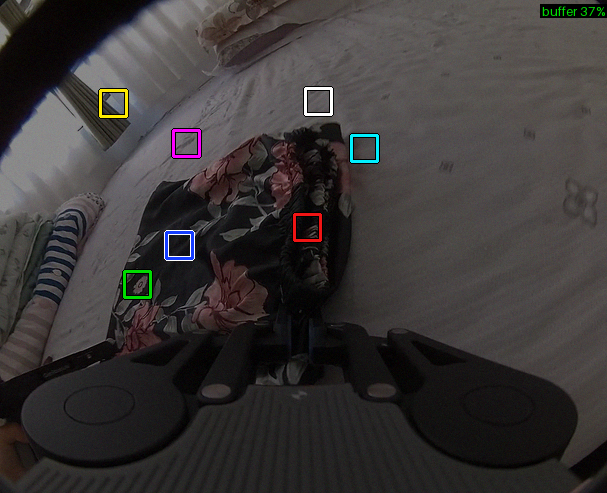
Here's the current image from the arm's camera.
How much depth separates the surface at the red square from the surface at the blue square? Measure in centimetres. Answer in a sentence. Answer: Subtracting the depth of the surface at the red square from that of the surface at the blue square gives 12.9 cm.
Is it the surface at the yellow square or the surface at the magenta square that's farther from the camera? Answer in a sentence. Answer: Checking the surface at the yellow square against the surface at the magenta square, the farther from the camera turns out to be the surface at the yellow square.
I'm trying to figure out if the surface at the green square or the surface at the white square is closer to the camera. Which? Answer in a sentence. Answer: Between the surface at the green square and the surface at the white square, the lens is nearest to the surface at the green square.
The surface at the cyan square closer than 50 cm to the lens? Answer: yes
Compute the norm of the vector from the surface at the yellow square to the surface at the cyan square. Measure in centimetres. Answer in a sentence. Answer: The distance of the surface at the yellow square from the surface at the cyan square is about 188.3 cm.
